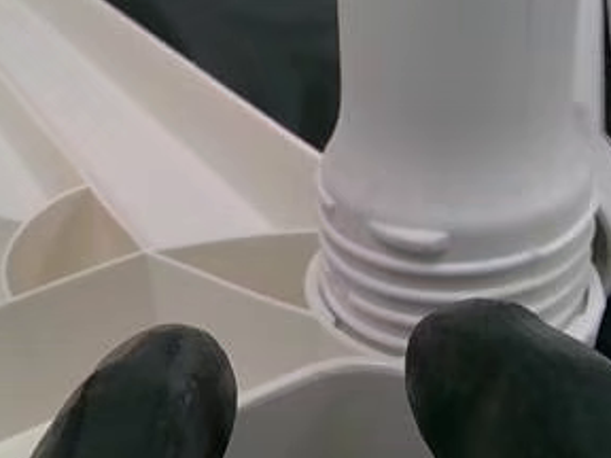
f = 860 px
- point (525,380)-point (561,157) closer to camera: Point (525,380)
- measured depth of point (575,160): 14.1 centimeters
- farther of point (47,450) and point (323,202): Point (323,202)
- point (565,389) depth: 7.3 centimeters
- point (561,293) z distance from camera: 14.6 centimeters
